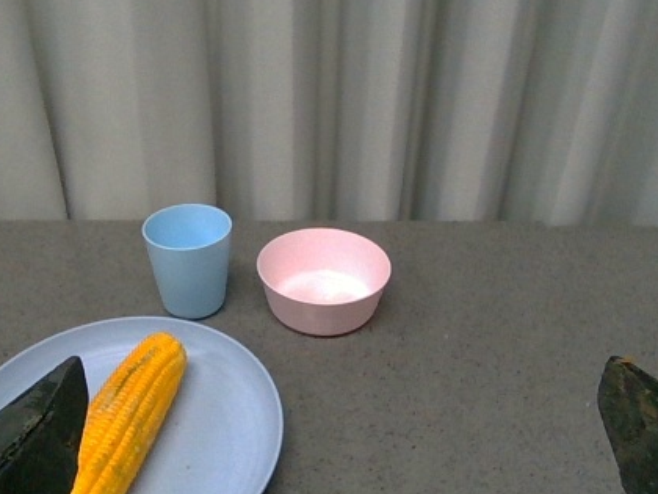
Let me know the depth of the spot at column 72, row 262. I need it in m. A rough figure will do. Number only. 0.63
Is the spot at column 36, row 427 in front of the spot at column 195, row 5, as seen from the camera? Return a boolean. True
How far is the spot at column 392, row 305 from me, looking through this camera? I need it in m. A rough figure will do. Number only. 0.59
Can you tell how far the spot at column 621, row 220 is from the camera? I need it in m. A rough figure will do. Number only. 0.77
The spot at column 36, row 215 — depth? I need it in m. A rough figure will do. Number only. 0.70
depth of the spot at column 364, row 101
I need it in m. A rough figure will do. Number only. 0.68
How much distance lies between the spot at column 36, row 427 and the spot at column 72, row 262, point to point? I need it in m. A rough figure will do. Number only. 0.59
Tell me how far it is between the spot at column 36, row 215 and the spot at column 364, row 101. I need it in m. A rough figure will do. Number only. 0.40
